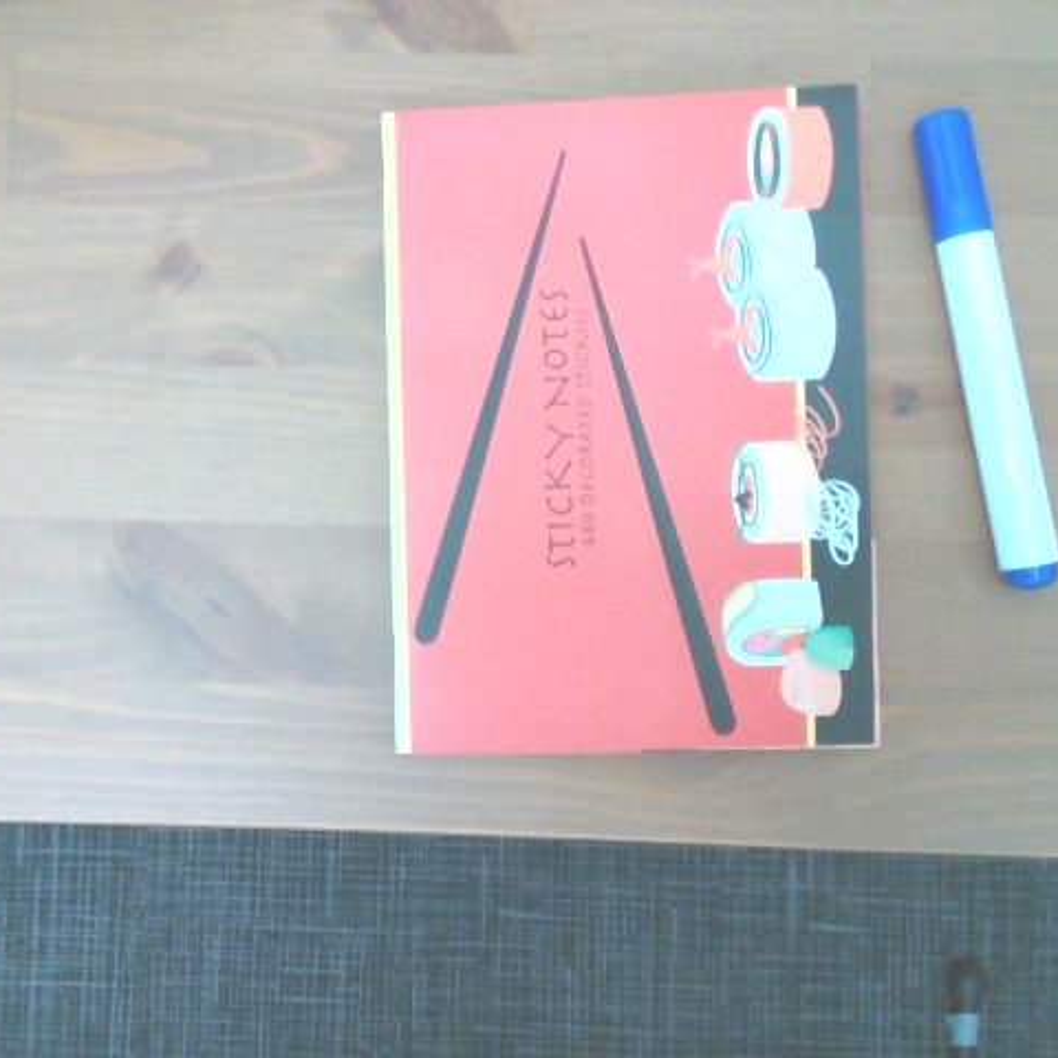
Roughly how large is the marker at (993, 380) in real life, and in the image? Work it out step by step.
Real size ≈ 13.2 cm
Endpoints: (939, 110), (1035, 586)
Size in pixels = sqrt((1035 - 939)^2 + (586 - 110)^2) = 486 px
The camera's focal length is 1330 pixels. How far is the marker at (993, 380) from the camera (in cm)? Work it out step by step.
Distance = focal length * real size / size in pixels = 1330 * 13.2 / 486 = 36.1 cm
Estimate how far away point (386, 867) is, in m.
1.14
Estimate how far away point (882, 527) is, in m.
0.38
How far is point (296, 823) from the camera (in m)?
0.38
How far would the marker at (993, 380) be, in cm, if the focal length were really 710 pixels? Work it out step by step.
Distance = focal length * real size / size in pixels = 710 * 13.2 / 486 = 19.3 cm
